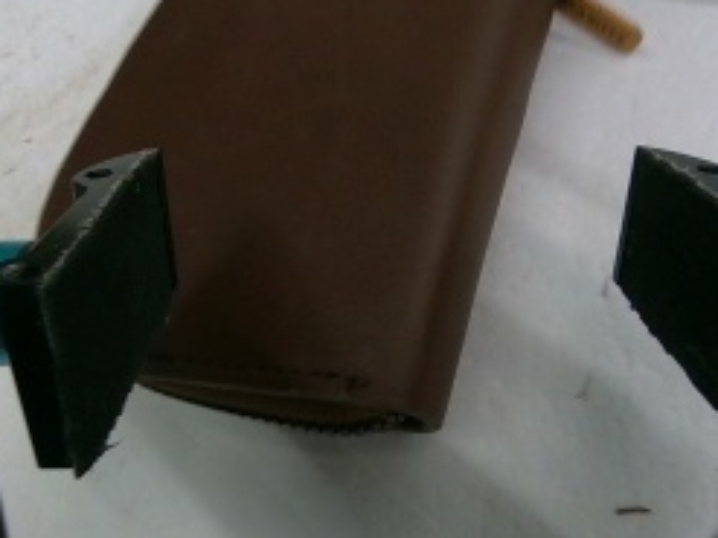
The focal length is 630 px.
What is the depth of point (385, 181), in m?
0.105
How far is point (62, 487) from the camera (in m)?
0.124
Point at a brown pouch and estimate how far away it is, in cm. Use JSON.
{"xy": [341, 149], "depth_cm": 11.0}
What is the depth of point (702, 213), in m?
0.079
